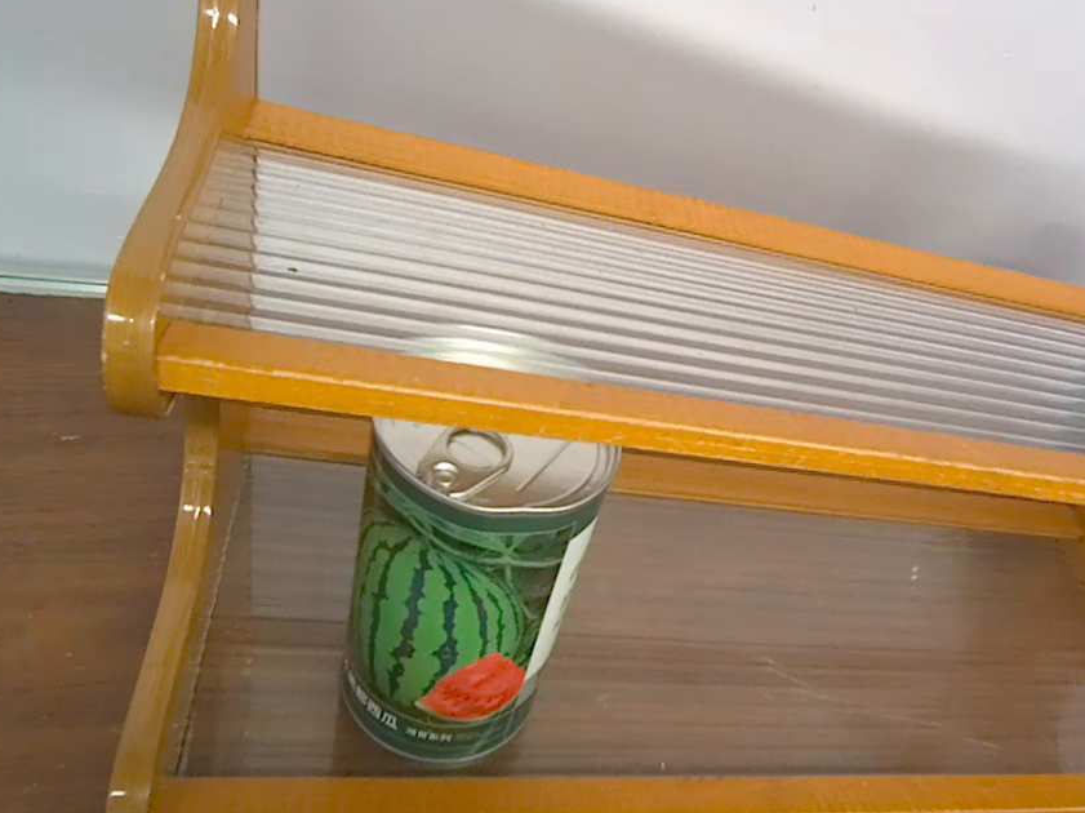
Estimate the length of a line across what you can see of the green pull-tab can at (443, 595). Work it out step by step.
True size ≈ 6.7 cm
Edges: (351, 584), (565, 611)
Apparent size = √((565 − 351)² + (611 − 584)²) = 216 px
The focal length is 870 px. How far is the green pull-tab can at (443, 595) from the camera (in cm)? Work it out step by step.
Distance from the camera = focal length × true size ÷ apparent size = 870 × 6.7 ÷ 216 = 27.0 cm
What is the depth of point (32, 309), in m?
0.43
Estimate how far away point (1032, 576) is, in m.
0.50
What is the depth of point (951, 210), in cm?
62.9
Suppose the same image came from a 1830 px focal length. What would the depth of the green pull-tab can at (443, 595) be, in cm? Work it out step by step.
Distance from the camera = focal length × true size ÷ apparent size = 1830 × 6.7 ÷ 216 = 56.8 cm
